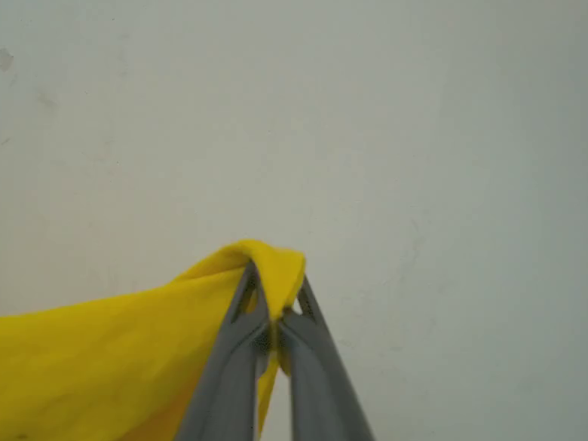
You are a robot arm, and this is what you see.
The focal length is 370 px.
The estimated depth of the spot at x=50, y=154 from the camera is 11.4 inches.
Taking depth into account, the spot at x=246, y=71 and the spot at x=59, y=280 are 8.8 inches apart.
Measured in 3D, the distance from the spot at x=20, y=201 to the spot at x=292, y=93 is 9.2 inches.
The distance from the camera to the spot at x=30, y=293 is 11.5 inches.
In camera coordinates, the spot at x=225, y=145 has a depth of 11.2 inches.
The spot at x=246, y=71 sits 11.1 inches from the camera.
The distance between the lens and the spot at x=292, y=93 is 11.1 inches.
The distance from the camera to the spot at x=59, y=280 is 11.5 inches.
